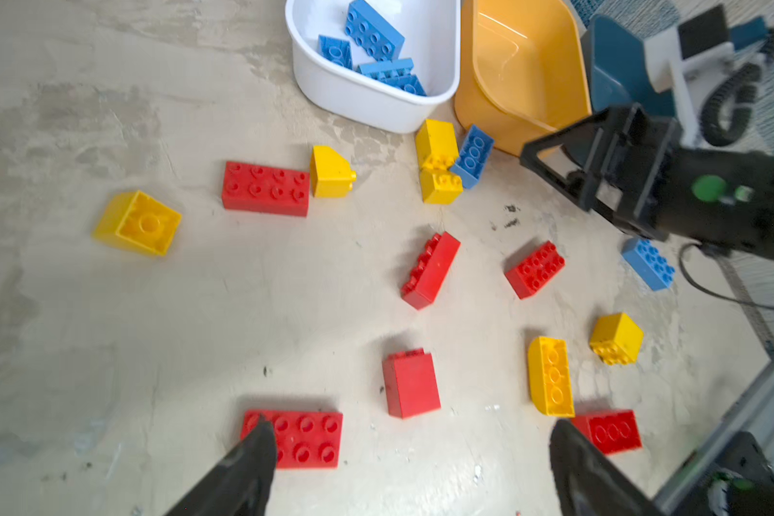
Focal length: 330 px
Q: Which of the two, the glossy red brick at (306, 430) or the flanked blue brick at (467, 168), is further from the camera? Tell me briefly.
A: Looks like the flanked blue brick.
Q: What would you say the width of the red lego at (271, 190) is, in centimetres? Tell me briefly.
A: Roughly 3.5 cm.
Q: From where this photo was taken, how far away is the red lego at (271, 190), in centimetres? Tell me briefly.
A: Around 25.8 cm.
